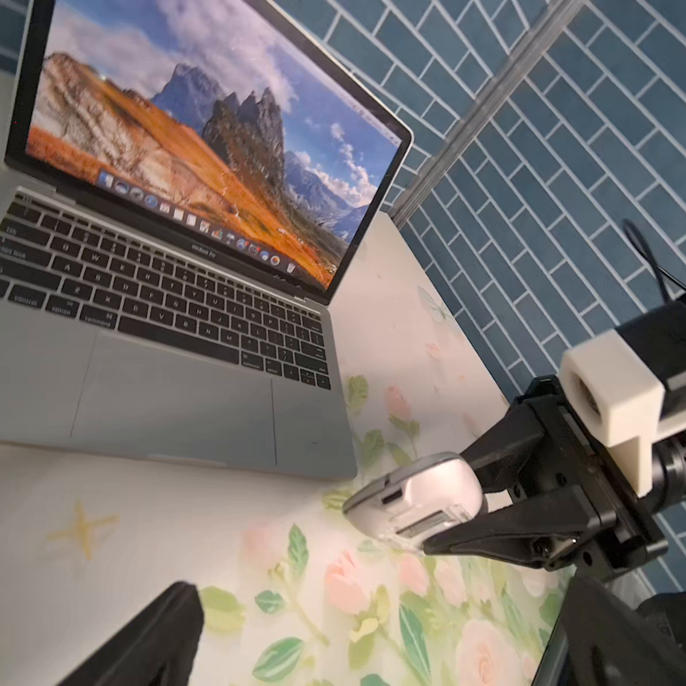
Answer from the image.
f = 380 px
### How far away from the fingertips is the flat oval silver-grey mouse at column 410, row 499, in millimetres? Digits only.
80

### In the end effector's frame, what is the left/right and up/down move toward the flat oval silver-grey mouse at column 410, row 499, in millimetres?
13 right, then 41 down

